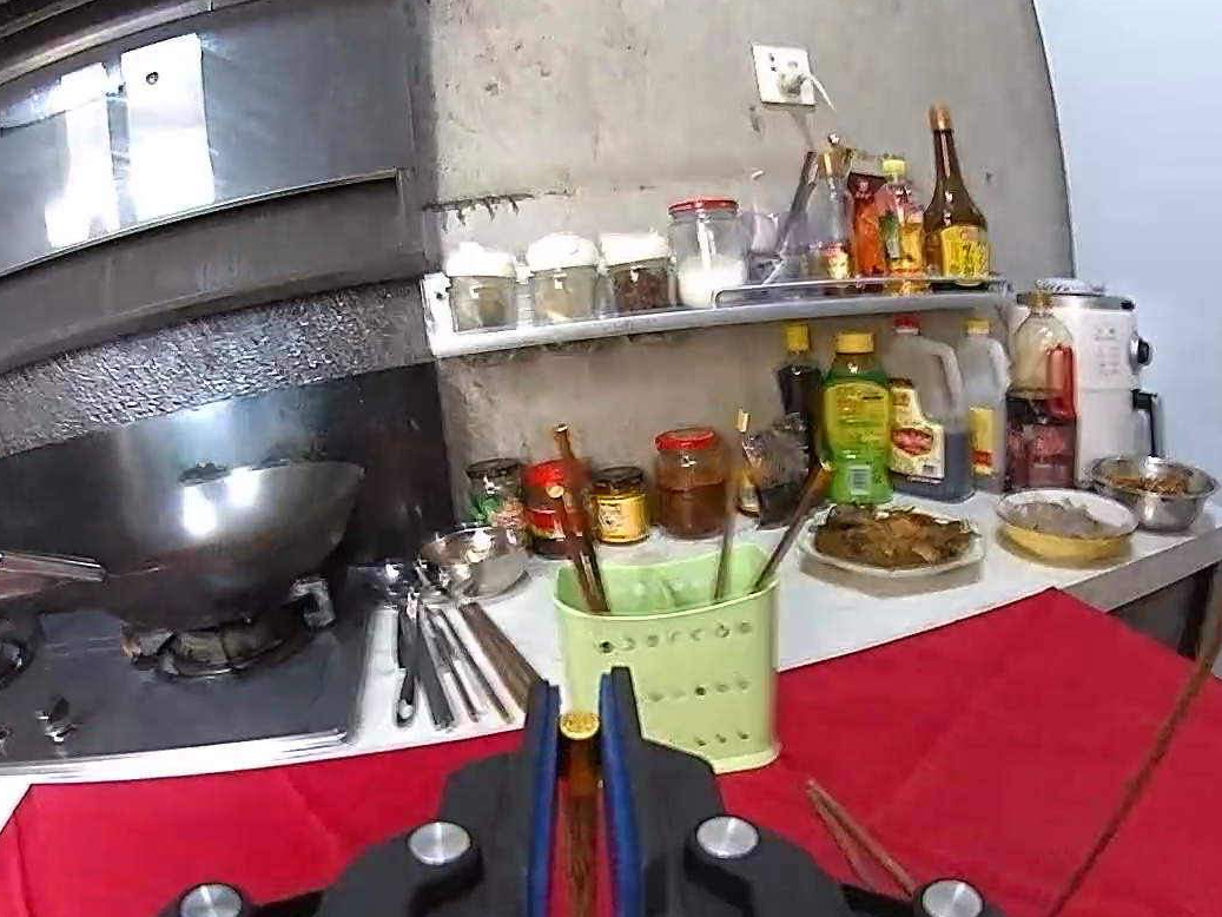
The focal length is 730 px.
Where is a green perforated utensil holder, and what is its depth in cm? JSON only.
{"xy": [700, 660], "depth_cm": 43.9}
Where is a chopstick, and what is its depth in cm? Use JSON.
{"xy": [838, 820], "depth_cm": 39.7}
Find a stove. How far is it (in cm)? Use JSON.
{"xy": [131, 677], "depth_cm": 65.9}
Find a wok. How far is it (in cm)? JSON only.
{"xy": [170, 575], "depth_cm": 53.8}
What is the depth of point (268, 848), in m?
0.42
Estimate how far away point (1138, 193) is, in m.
0.78
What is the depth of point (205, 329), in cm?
81.0
